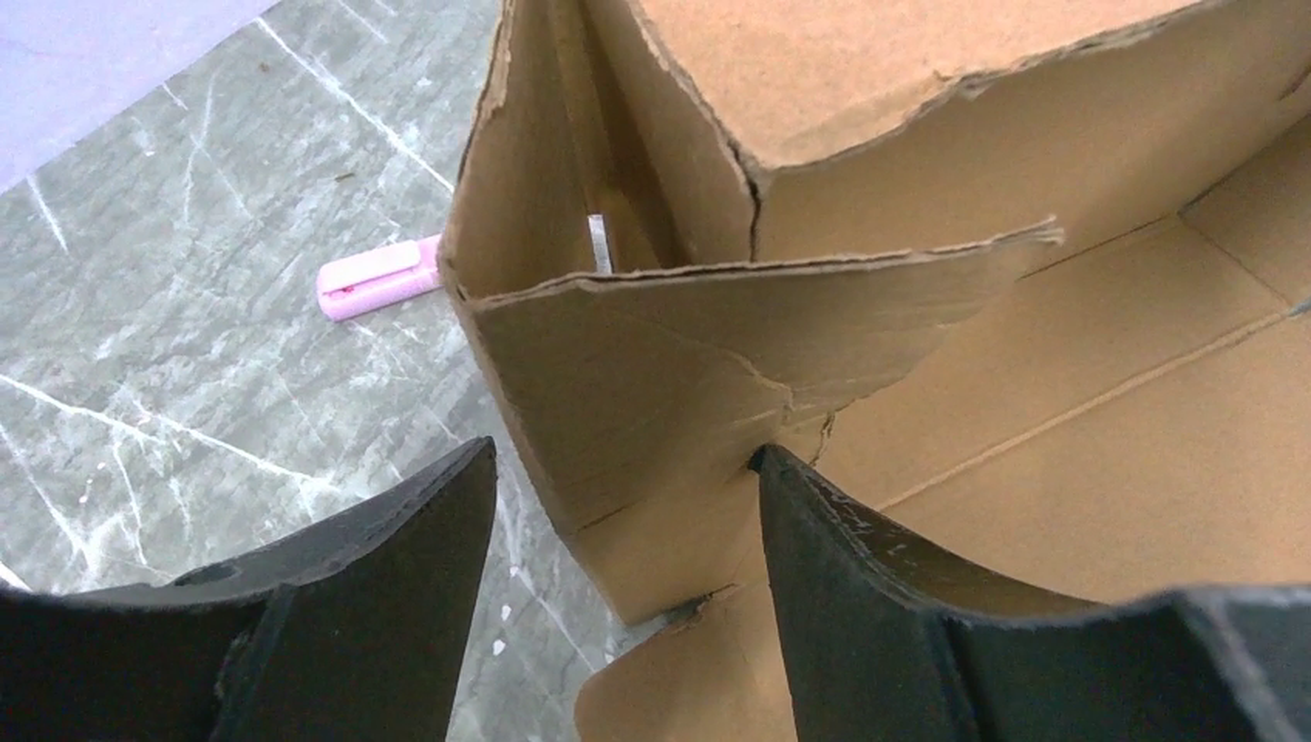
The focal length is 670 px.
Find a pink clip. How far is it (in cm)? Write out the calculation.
Position in the image: (379, 277)
Edge pixels: (373, 249), (389, 304)
Span in pixels = √((389 − 373)² + (304 − 249)²) = 57 px
True span ≈ 2.3 cm
Depth = focal length × true span / span in pixels = 670 × 2.3 / 57 = 27.0 cm
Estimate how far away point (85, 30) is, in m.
0.34
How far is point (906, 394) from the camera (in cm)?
24.8
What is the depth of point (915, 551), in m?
0.09
